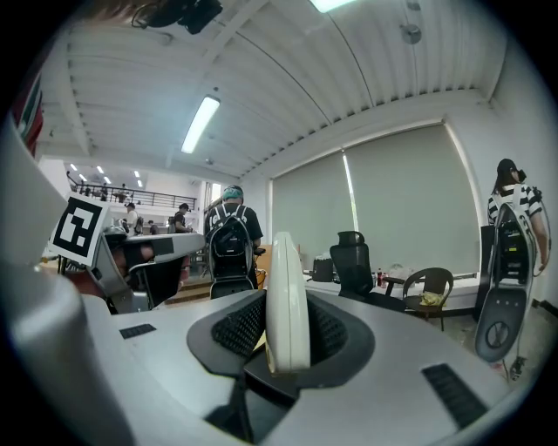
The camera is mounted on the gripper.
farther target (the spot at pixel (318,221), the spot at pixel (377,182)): The spot at pixel (318,221).
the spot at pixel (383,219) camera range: 1.76 metres.
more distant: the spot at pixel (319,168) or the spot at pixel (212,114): The spot at pixel (319,168).
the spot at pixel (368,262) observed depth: 1.43 metres.
